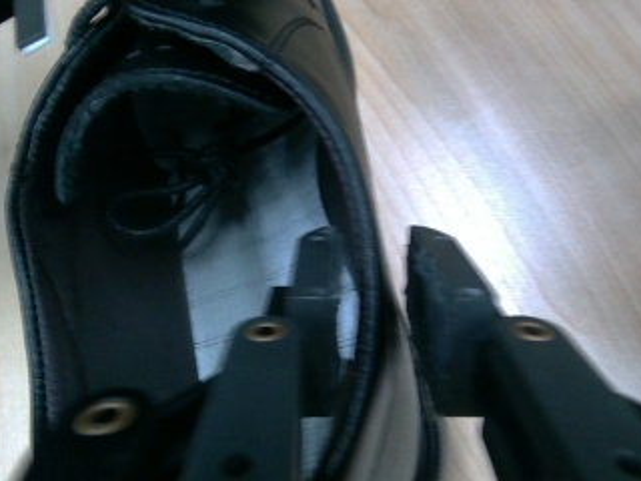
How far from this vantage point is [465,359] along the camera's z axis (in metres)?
0.074

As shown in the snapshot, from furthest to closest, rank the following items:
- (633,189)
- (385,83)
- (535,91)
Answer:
(385,83) → (535,91) → (633,189)

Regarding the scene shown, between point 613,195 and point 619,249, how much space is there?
2.0cm

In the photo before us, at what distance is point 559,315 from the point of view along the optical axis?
14.4 cm

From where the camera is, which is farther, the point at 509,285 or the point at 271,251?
the point at 271,251

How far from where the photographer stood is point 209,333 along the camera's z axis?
18.0cm

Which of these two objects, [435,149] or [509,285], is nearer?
[509,285]

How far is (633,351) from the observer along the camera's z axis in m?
0.135

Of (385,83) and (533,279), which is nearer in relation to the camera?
(533,279)

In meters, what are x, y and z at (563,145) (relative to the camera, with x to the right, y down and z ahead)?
(0.093, -0.036, 0.162)

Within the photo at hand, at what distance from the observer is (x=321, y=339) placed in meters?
0.075

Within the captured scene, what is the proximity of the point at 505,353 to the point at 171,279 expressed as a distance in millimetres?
146

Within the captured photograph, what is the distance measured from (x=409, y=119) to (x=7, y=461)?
0.730 ft

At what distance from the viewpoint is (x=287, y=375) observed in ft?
0.200

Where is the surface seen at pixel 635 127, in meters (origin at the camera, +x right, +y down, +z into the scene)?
(0.117, -0.042, 0.156)

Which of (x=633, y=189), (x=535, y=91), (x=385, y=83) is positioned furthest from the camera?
(x=385, y=83)

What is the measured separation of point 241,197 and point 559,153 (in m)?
0.131

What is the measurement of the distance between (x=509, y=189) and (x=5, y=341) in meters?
0.233

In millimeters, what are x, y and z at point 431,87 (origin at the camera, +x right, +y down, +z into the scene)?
(48, -66, 186)

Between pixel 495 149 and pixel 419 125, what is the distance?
0.107 ft

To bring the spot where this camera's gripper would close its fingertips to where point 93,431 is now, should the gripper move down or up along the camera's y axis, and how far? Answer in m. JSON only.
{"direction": "down", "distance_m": 0.018}

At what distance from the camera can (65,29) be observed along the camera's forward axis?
0.271 meters

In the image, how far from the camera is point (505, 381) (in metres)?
0.061

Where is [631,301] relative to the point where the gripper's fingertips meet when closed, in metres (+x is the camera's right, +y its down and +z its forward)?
(0.090, 0.014, 0.027)

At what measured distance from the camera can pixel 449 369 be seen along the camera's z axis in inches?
2.90

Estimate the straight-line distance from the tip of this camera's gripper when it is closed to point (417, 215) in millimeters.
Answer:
65

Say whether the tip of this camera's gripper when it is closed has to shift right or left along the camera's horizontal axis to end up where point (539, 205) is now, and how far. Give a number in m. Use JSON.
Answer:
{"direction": "right", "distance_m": 0.068}
